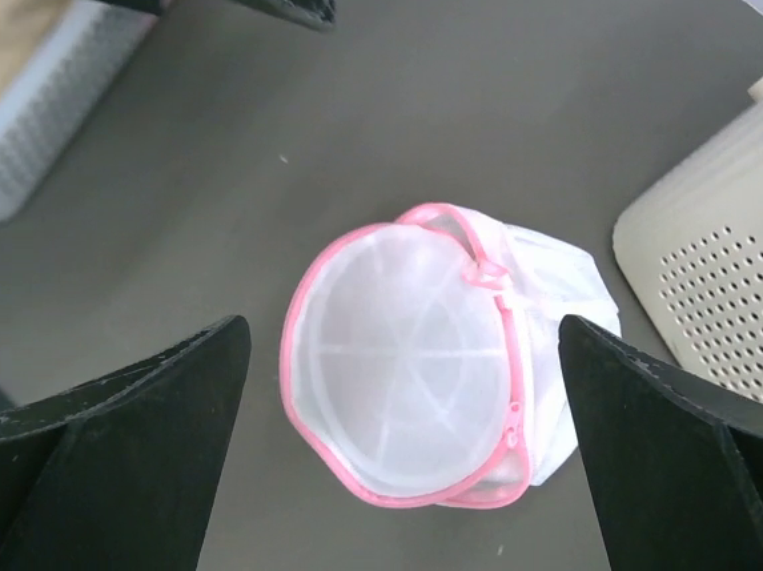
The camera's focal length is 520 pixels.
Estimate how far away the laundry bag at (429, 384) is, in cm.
29.7
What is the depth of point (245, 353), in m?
0.145
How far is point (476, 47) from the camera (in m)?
0.457
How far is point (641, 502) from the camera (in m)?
0.097
